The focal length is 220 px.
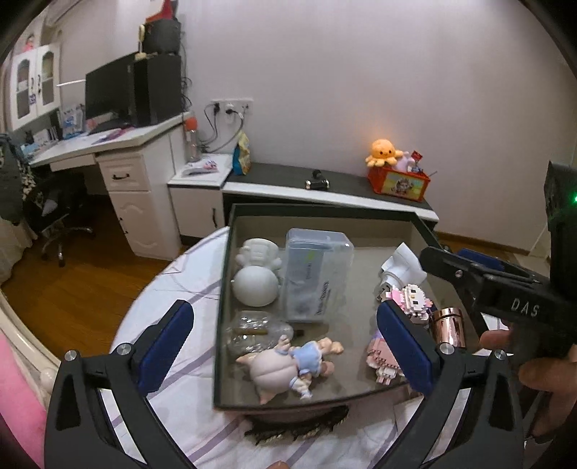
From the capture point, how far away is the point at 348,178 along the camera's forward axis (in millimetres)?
1220

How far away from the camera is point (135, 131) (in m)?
0.768

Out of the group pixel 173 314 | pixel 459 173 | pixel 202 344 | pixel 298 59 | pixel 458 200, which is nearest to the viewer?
pixel 173 314

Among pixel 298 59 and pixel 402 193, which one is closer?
pixel 298 59

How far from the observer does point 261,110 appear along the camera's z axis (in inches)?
42.75

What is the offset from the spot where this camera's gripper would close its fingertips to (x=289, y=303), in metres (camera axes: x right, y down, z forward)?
(0.007, 0.026, 0.066)

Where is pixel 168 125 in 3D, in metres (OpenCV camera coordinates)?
(-0.558, -0.550, 0.885)

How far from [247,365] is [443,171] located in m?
1.617

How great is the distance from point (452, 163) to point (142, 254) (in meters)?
2.090

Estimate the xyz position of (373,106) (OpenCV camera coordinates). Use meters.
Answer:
(0.505, -0.727, 1.003)

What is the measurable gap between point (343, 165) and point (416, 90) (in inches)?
26.78

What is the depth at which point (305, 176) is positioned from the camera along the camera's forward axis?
1180 millimetres

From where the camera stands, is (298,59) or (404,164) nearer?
(298,59)

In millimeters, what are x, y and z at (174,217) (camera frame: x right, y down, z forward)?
(-598, -110, 1127)

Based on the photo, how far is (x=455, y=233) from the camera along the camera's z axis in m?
1.477

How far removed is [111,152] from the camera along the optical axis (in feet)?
2.357

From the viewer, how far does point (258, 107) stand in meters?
1.075

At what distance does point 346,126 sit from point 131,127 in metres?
1.175

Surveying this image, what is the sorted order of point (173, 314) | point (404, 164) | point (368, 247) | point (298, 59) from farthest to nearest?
point (404, 164) → point (298, 59) → point (368, 247) → point (173, 314)

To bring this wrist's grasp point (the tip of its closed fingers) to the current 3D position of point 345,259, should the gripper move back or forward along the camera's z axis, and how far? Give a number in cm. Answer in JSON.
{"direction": "forward", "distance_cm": 5.0}

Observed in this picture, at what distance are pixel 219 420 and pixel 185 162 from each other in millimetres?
1270

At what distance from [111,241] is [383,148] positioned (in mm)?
1796

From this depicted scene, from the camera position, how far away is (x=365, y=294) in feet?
0.827

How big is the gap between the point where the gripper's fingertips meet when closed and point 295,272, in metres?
0.054

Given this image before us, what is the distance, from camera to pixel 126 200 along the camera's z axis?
2.886 feet

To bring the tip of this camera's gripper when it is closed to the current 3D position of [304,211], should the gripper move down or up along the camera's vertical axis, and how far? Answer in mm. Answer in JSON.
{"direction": "up", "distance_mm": 69}

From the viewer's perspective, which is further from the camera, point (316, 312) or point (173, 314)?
point (316, 312)
